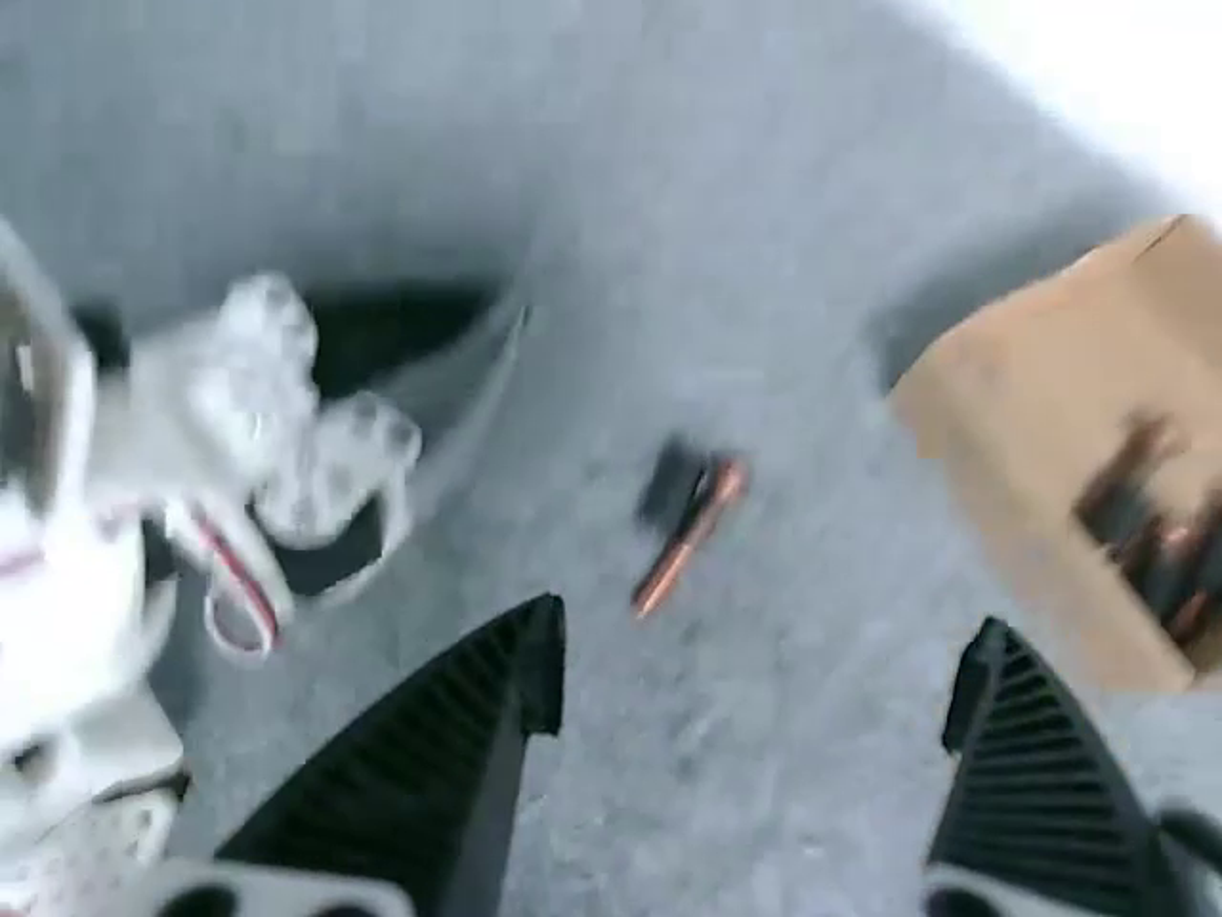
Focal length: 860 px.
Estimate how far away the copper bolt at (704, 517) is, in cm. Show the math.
Real size ≈ 7.9 cm
Endpoints: (638, 617), (742, 462)
Size in pixels = √((742 − 638)² + (617 − 462)²) = 187 px
Depth = focal length × real size ÷ size in pixels = 860 × 7.9 ÷ 187 = 36.3 cm
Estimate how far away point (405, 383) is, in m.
0.365
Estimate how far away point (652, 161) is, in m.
0.418
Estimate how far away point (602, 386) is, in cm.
37.2
